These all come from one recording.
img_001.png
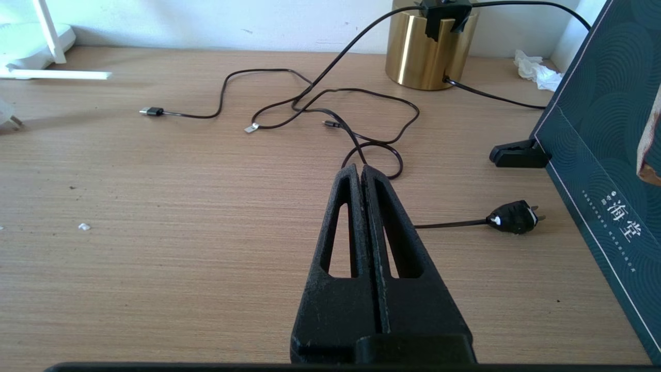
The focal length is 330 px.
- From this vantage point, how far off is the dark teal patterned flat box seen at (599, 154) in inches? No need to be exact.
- 13in.
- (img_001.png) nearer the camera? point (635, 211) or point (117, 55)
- Point (635, 211).
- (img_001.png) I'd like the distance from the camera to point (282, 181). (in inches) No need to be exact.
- 15in.
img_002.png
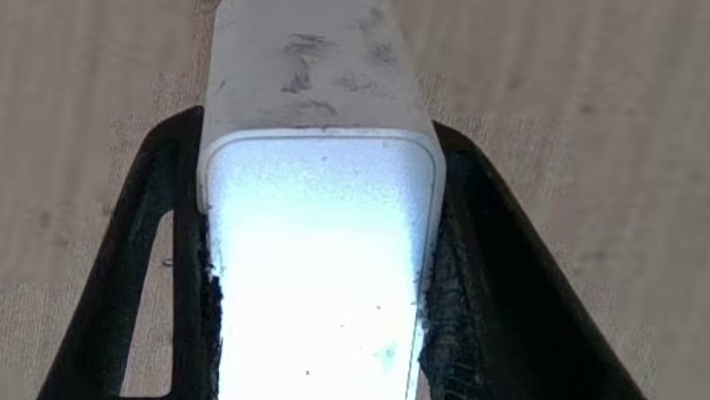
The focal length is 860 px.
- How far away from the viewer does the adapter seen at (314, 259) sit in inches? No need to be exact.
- 4in.
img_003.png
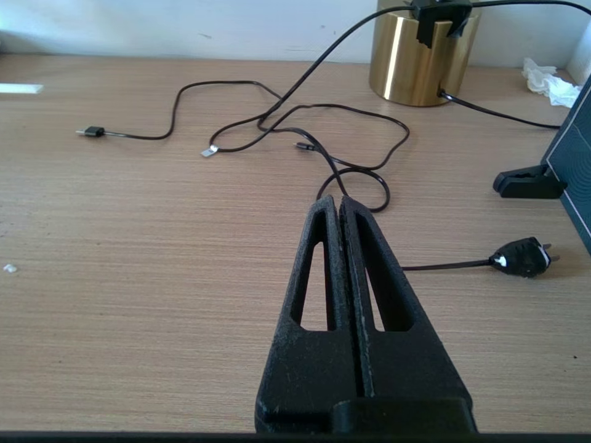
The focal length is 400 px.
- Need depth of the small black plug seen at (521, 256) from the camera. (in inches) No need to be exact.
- 13in.
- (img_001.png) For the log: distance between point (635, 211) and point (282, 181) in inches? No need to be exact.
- 13in.
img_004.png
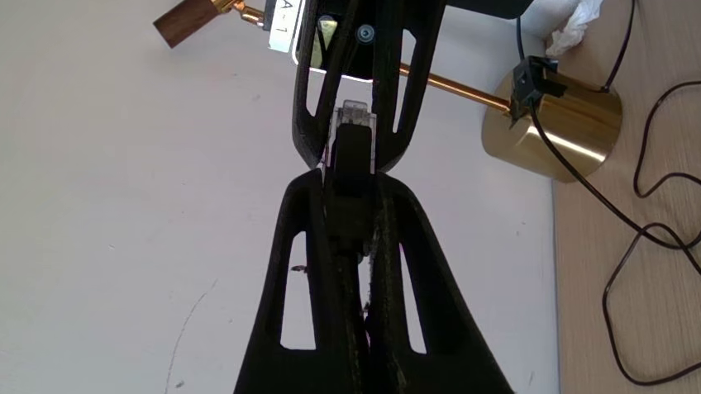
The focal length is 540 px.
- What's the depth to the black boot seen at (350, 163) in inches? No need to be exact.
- 5in.
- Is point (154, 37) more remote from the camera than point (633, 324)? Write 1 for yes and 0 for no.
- 1
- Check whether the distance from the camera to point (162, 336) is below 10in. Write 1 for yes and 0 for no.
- 0
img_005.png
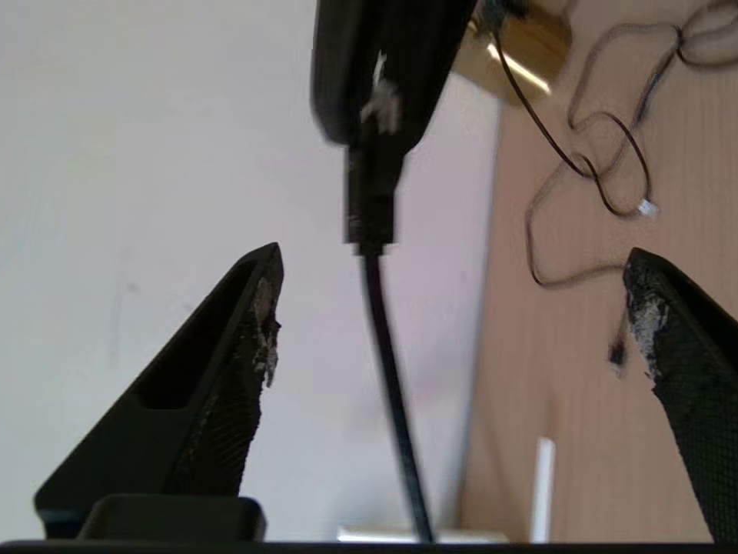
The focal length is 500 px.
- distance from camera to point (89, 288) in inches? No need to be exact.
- 17in.
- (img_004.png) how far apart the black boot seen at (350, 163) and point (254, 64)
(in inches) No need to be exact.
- 23in.
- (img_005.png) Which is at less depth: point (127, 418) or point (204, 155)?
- Point (127, 418).
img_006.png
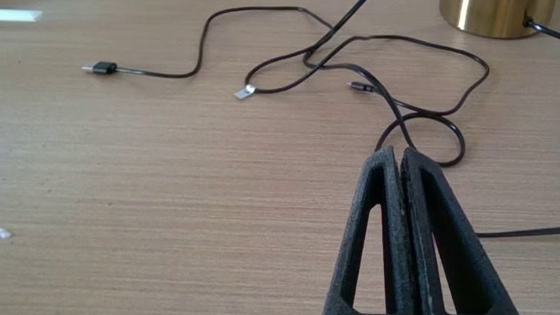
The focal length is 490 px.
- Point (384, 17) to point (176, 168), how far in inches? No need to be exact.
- 12in.
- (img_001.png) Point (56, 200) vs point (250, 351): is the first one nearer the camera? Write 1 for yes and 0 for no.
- 0
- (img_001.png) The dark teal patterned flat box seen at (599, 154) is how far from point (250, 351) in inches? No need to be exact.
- 15in.
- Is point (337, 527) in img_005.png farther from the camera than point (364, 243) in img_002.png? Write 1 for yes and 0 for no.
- 1
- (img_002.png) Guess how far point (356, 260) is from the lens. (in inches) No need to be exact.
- 4in.
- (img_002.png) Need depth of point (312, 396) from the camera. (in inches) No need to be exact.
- 4in.
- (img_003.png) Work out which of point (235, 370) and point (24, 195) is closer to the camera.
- Point (235, 370).
